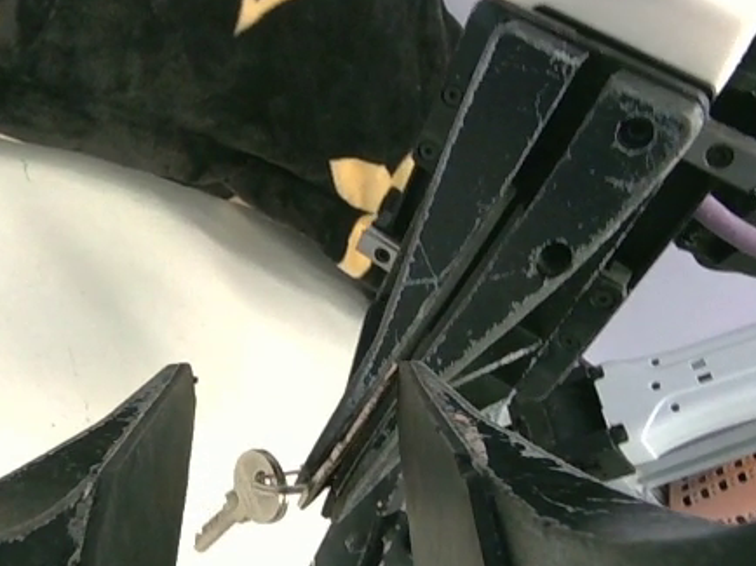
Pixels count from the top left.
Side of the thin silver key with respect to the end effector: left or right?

Left.

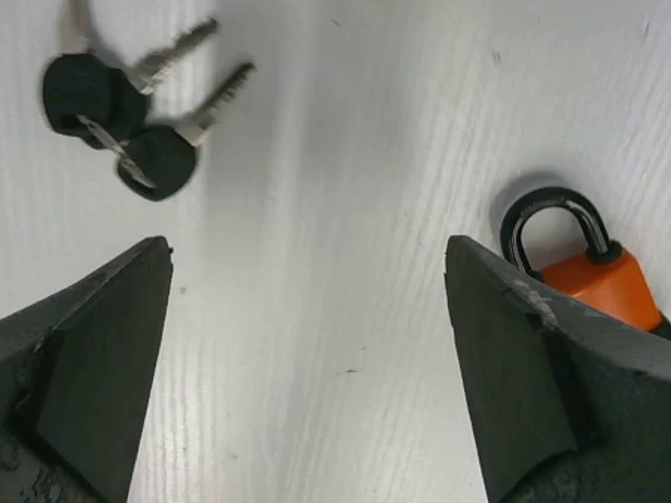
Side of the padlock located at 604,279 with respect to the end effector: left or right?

Right.

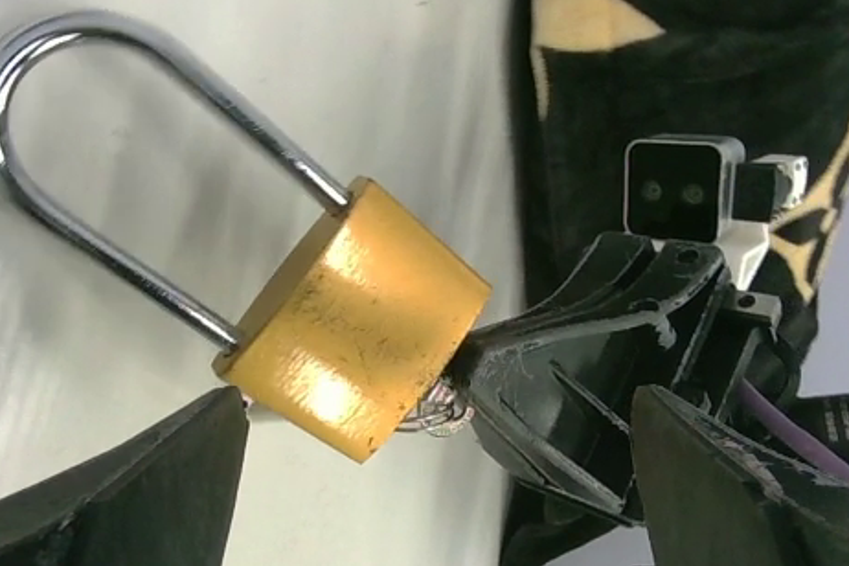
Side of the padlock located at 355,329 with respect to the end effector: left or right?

Left.

